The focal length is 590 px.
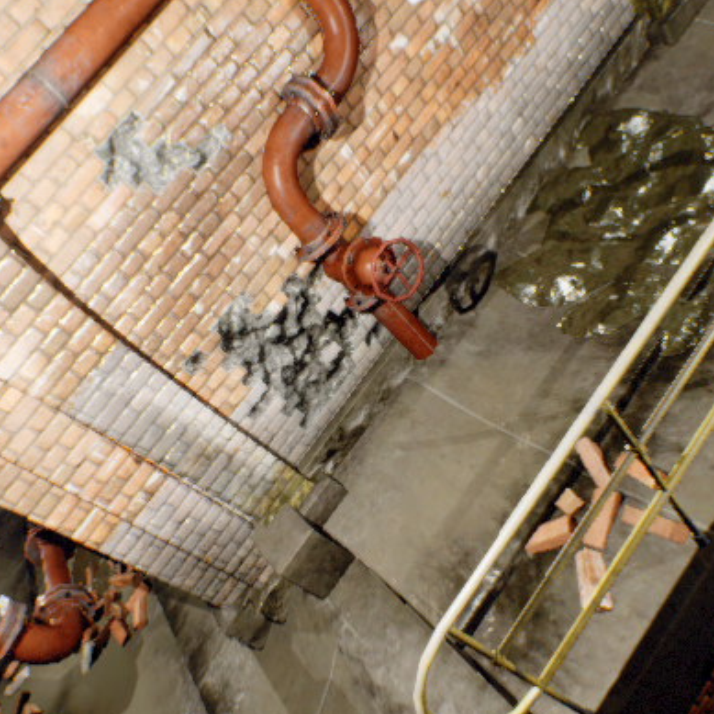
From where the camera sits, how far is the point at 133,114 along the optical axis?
3209 millimetres

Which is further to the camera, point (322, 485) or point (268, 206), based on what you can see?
point (322, 485)

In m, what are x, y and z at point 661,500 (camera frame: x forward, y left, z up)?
(2.54, -1.33, -0.63)

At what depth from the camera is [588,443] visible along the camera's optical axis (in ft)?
11.3

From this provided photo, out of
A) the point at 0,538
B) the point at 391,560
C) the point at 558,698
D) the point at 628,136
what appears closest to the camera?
the point at 558,698

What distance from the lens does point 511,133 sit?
180 inches

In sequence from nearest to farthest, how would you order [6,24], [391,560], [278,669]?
[6,24]
[391,560]
[278,669]

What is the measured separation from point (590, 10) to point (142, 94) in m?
3.56

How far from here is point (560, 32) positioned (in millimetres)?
4606

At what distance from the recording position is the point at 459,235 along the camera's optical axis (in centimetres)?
451

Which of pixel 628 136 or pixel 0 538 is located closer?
pixel 628 136

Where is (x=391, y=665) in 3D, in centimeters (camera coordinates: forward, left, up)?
(320, -20, -173)

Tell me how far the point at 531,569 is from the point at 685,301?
1.92 meters

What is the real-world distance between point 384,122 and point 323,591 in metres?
3.13

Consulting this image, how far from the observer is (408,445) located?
4.13 meters

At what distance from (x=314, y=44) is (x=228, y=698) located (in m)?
4.54

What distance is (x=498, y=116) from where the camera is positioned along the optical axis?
176 inches

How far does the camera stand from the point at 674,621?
2.71m

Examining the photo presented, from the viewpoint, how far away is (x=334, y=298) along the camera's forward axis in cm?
407

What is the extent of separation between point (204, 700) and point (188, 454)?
2279mm

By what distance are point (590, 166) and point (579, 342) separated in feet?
5.15

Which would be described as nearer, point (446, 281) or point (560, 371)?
point (560, 371)

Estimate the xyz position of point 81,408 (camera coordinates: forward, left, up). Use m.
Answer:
(3.16, 1.49, -0.29)
